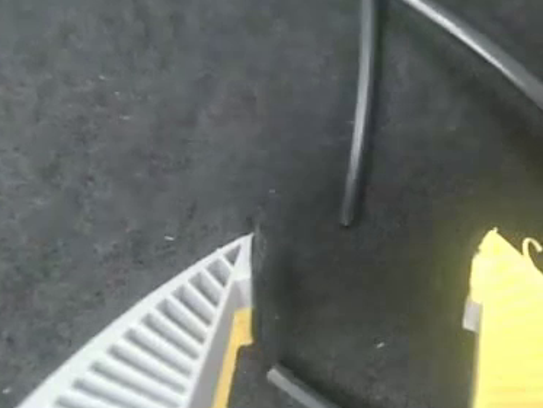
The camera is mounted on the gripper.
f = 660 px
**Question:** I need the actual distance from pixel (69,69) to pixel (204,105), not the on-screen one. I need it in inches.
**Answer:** Approx. 1.0 in

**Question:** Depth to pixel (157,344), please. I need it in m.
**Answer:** Approx. 0.098 m

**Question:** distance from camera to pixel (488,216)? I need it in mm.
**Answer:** Approx. 131 mm

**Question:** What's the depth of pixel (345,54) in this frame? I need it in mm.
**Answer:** Approx. 123 mm

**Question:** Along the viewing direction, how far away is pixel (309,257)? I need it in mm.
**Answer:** Approx. 132 mm

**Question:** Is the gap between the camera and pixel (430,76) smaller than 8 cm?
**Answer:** No

